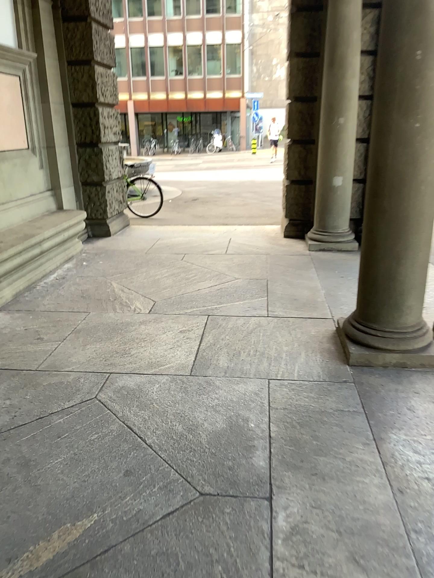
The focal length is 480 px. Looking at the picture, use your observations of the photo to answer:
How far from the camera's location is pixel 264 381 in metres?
2.90

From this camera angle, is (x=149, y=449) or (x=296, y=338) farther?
(x=296, y=338)

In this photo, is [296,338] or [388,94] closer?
[388,94]

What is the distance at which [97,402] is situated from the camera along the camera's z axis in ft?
8.85

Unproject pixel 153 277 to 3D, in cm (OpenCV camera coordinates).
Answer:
(-63, -5, 486)

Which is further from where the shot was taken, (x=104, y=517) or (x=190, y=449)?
(x=190, y=449)

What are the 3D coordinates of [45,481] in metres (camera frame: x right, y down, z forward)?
(-0.75, 0.87, 2.11)

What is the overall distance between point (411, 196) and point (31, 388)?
8.14 ft

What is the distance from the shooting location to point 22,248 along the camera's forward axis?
4469 millimetres

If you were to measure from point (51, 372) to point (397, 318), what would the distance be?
2.20 meters

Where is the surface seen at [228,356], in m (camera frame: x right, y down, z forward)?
(0.08, 0.50, 3.22)

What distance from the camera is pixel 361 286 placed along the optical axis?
3158mm

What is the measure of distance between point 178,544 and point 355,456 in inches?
36.2

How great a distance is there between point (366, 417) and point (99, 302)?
2.55m

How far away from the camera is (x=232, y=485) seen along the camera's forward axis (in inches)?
81.3

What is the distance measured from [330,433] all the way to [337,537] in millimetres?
643

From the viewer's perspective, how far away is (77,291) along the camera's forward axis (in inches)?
178

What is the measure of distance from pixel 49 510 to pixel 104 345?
155cm

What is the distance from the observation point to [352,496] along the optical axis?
1.99m

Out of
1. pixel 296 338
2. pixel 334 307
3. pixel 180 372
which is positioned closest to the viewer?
pixel 180 372

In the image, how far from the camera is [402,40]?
8.64ft

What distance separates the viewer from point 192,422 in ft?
8.23

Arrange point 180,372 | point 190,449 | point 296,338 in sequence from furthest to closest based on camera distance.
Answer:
point 296,338
point 180,372
point 190,449
